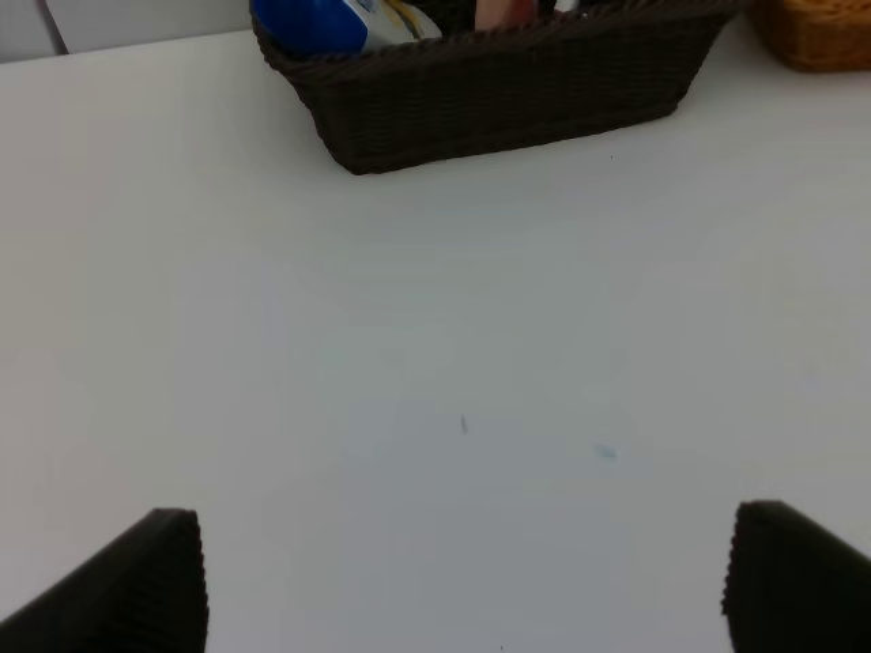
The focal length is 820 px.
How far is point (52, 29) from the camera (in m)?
0.594
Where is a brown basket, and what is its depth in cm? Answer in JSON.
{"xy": [596, 68], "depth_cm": 49.6}
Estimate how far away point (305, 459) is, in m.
0.415
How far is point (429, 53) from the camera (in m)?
0.454
